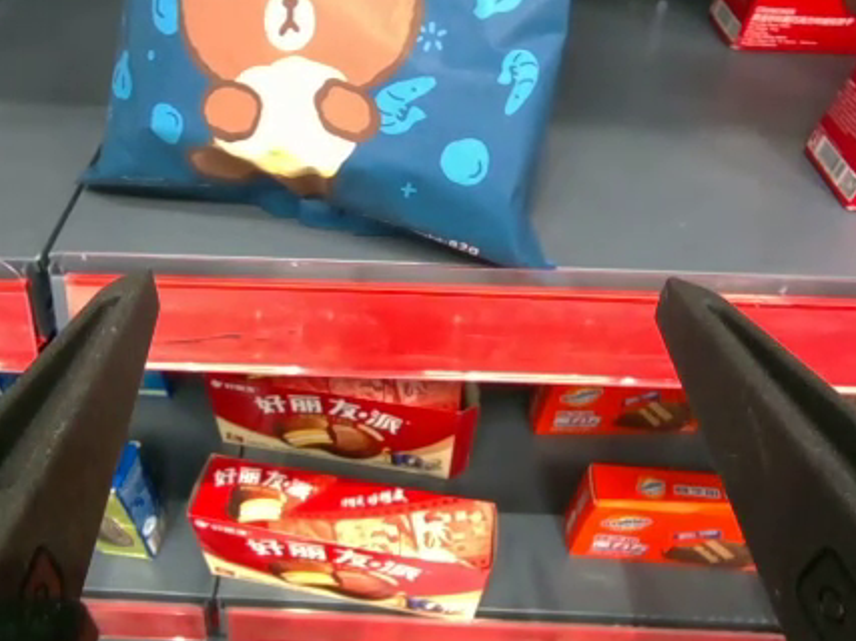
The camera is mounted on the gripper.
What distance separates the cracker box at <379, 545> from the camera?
about 47.9 cm
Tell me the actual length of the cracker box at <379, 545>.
about 22.5 cm
